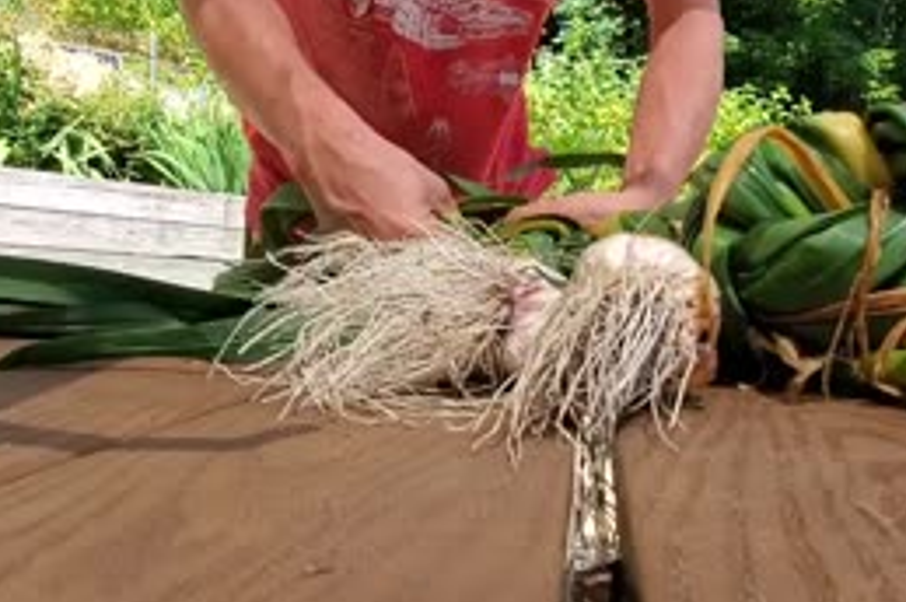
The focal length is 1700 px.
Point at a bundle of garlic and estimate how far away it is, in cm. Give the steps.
Location: (484, 334)
Edge pixels: (239, 330), (715, 337)
Span in pixels = sqrt((715 - 239)^2 + (337 - 330)^2) = 476 px
True span: about 20.0 cm
Distance from the camera = focal length * true span / span in pixels = 1700 * 20.0 / 476 = 71.4 cm
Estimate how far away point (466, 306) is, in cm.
73.4
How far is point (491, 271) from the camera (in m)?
0.747
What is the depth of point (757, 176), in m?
0.775
